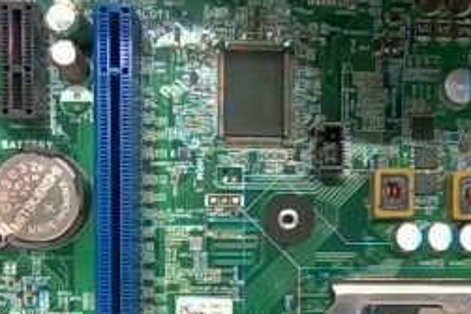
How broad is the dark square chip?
0.7 in
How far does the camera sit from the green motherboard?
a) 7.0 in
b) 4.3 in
a
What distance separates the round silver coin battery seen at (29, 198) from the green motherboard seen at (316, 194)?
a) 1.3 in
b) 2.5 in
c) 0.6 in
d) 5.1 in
b
